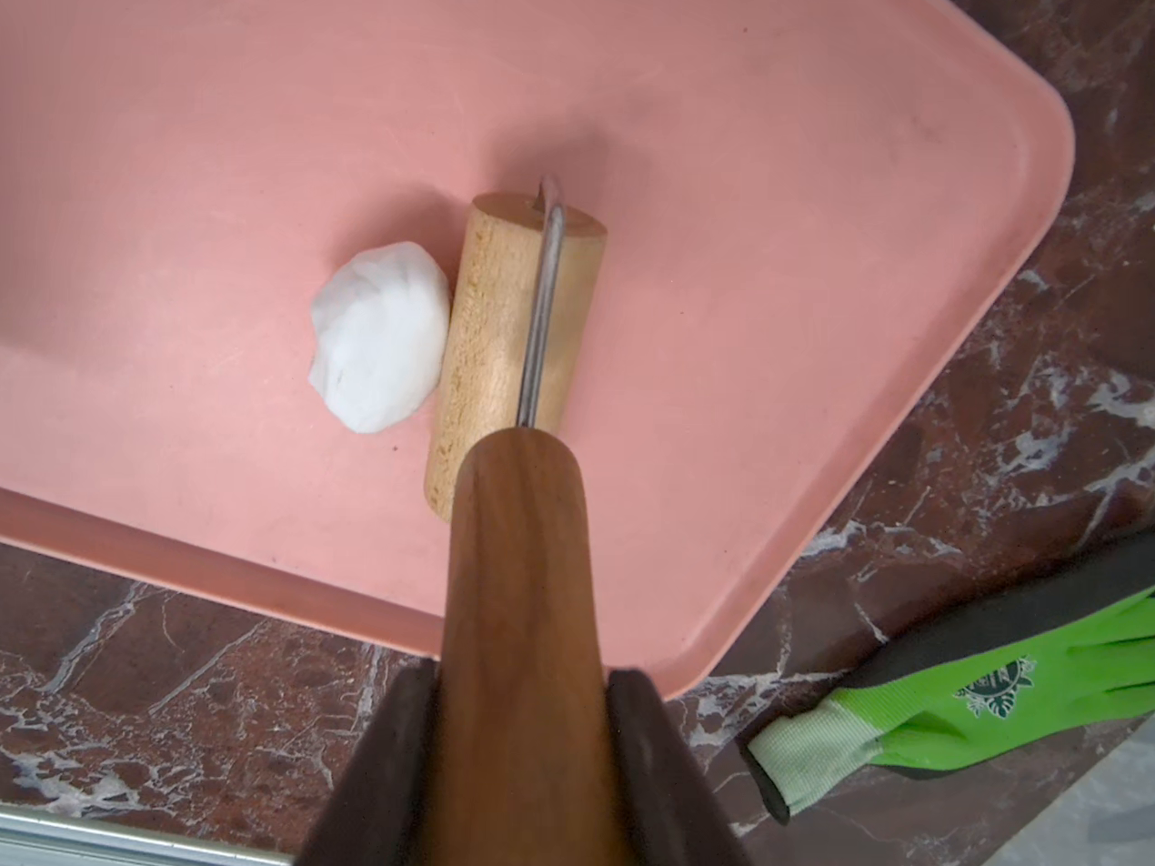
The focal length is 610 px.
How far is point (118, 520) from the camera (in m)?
0.22
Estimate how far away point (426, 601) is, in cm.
25.3
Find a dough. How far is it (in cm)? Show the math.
Pixel: (380, 336)
Opposite edges: (376, 432), (381, 247)
Size in pixels = √((381 − 376)² + (432 − 247)²) = 185 px
Actual size ≈ 5.4 cm
Distance = focal length × actual size / size in pixels = 610 × 5.4 / 185 = 17.8 cm
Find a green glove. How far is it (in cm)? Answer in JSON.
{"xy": [1035, 663], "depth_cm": 29.8}
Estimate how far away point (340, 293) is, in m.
0.18
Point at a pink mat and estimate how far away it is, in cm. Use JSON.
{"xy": [41, 75], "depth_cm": 16.4}
